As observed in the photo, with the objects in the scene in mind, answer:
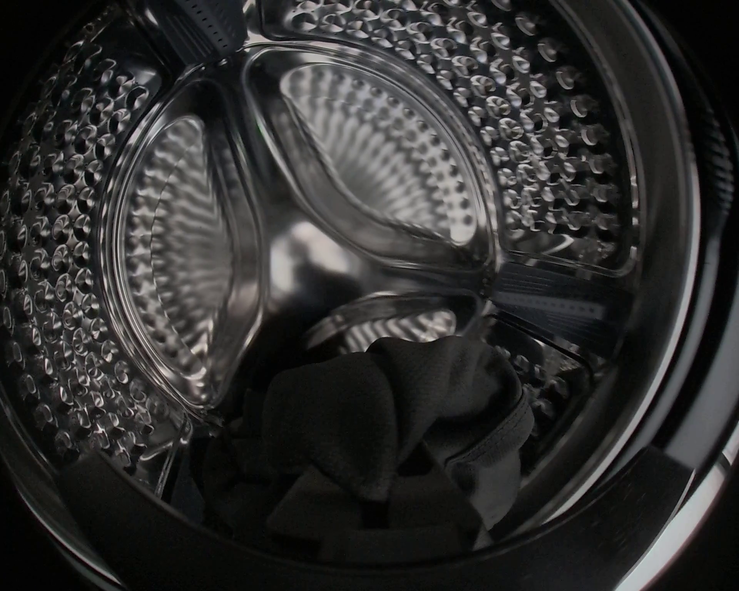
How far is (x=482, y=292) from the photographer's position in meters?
0.28
